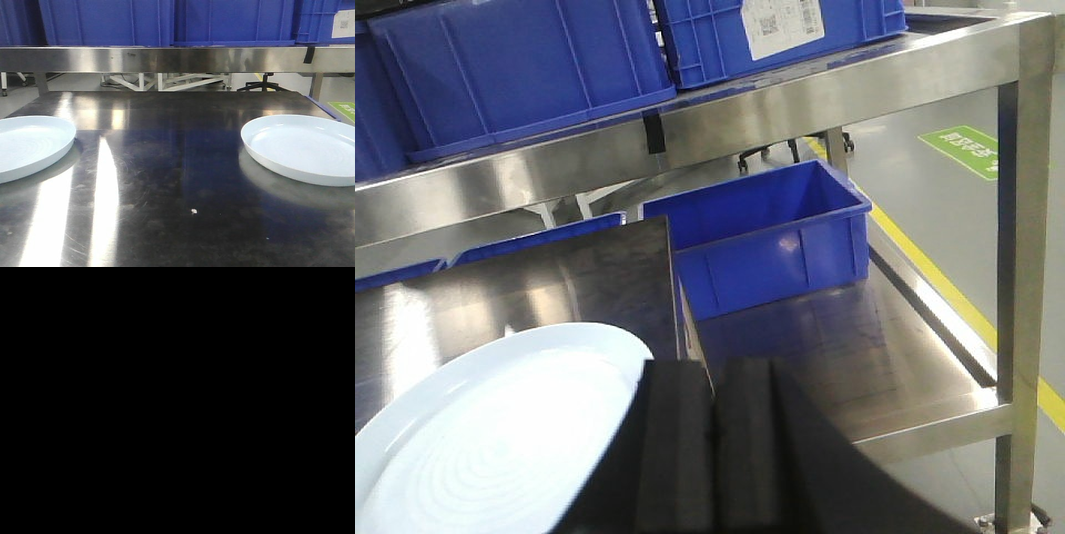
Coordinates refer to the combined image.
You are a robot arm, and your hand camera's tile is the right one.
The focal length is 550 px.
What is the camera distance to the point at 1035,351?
2.366 ft

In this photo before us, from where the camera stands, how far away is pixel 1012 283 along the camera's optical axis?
2.233 ft

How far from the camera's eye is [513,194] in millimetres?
576

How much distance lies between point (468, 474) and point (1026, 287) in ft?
2.11

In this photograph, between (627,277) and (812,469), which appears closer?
(812,469)

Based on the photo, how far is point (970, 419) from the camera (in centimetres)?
76.8

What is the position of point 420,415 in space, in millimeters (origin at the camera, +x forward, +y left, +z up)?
(344, 179, -105)

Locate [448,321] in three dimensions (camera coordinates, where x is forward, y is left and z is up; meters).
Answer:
(0.486, 0.229, -0.067)

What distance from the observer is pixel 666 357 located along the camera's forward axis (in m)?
0.36

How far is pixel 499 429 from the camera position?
329 millimetres

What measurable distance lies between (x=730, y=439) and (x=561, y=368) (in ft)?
0.98

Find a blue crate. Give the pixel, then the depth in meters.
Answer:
[765, 238], 1.093 meters

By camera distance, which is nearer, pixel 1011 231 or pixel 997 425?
pixel 1011 231

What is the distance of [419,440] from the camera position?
332 mm

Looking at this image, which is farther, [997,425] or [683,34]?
[997,425]

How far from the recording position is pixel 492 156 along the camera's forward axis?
57.0cm

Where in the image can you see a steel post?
[1021,279]

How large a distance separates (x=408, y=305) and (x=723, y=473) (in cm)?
54.4

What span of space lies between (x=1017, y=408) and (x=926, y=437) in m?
0.13
